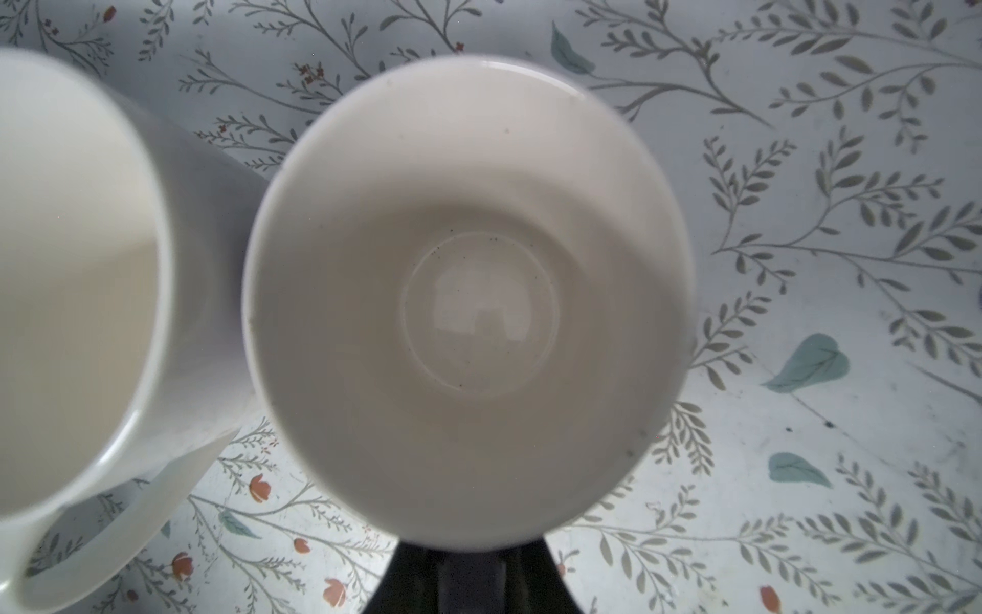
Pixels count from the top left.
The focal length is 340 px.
The distance separating the white mug at (161, 410) from the fingertips is 71 mm.
The up/down offset of the handle at (73, 580) from the tool axis, in the end effector's frame, is 12 mm down.
Taken left-right from the claw, the handle at (73, 580) is located 101 mm to the left.
